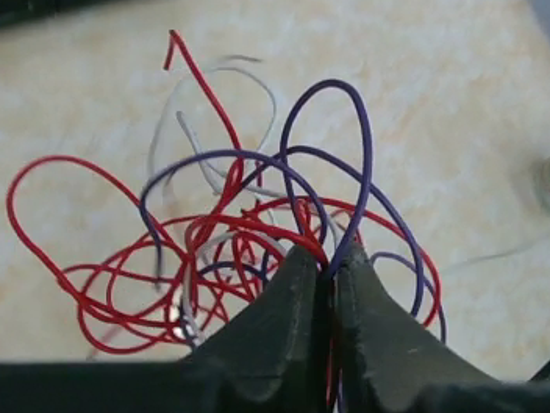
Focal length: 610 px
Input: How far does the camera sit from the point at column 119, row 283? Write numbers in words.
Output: Thirty-nine centimetres.
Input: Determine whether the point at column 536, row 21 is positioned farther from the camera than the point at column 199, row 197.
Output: Yes.
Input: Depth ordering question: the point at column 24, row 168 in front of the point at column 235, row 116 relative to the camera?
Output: Yes.
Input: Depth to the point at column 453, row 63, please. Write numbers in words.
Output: Fifty-nine centimetres.
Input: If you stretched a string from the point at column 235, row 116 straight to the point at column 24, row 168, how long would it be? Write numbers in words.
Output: Fifteen centimetres.
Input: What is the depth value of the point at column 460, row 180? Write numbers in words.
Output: Fifty-five centimetres.
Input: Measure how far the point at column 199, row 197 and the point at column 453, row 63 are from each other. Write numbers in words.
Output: Thirty-one centimetres.
